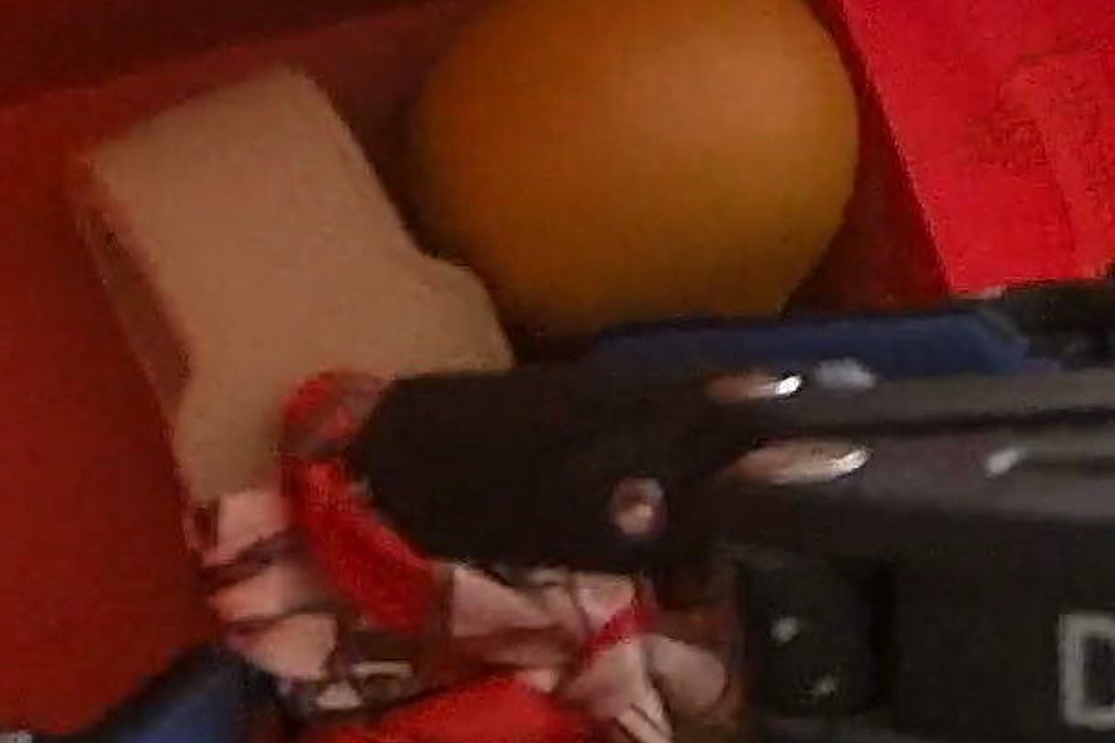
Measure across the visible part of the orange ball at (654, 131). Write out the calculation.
Real span ≈ 5.7 cm
Edges: (409, 157), (856, 110)
Apparent span = √((856 − 409)² + (157 − 110)²) = 449 px
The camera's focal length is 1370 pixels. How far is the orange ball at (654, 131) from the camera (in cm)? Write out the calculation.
Distance from the camera = focal length × real span ÷ apparent span = 1370 × 5.7 ÷ 449 = 17.4 cm
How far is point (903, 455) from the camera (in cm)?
7.6
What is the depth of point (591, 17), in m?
0.162
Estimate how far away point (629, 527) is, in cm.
11.4
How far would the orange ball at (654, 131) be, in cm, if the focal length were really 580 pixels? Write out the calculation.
Distance from the camera = focal length × real span ÷ apparent span = 580 × 5.7 ÷ 449 = 7.4 cm
